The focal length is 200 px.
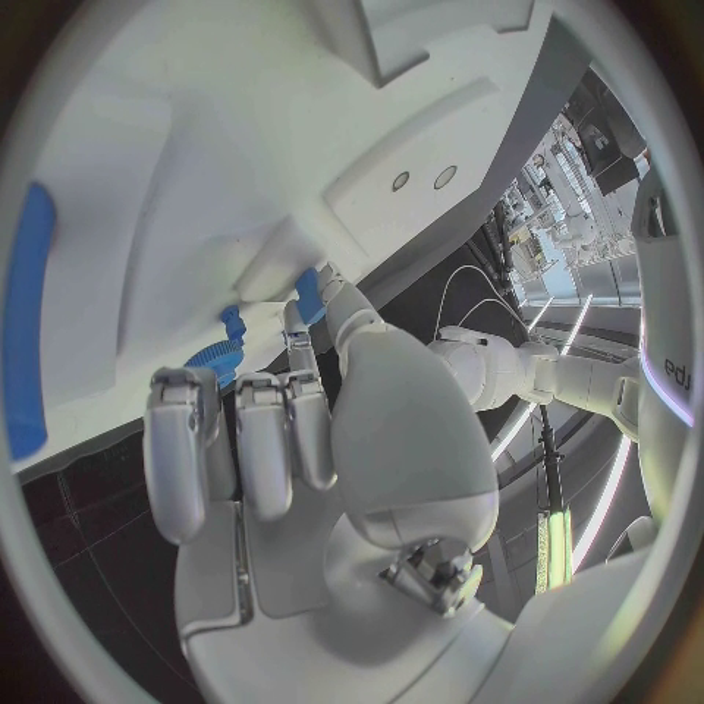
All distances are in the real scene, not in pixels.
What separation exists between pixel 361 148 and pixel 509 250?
0.701m

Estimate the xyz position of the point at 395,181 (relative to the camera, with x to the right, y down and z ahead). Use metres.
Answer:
(0.029, -0.078, 0.095)

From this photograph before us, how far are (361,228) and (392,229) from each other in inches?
1.89

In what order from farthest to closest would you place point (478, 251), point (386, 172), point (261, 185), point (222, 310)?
point (478, 251)
point (222, 310)
point (386, 172)
point (261, 185)

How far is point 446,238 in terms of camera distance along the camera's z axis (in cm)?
32.2

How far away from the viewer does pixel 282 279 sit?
4.82 inches

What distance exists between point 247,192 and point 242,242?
25 millimetres

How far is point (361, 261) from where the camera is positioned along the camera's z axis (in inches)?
7.50

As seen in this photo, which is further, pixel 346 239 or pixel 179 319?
pixel 346 239

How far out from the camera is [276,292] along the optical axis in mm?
131

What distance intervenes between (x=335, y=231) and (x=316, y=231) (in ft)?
0.058

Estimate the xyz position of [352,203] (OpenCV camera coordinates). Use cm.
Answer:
(0.4, -6.4, 9.5)

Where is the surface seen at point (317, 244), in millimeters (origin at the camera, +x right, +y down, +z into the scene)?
(-17, -55, 118)

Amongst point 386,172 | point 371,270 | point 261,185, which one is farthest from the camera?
point 371,270

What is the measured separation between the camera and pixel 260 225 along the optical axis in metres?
0.081

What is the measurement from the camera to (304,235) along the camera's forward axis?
0.102m

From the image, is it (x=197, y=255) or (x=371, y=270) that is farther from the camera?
(x=371, y=270)

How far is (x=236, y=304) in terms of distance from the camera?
0.406ft

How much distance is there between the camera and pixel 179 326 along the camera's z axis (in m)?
0.095

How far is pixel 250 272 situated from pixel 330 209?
54mm

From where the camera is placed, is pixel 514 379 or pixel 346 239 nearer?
pixel 346 239

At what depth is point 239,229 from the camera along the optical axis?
0.075m

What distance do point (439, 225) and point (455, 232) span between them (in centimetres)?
12.8
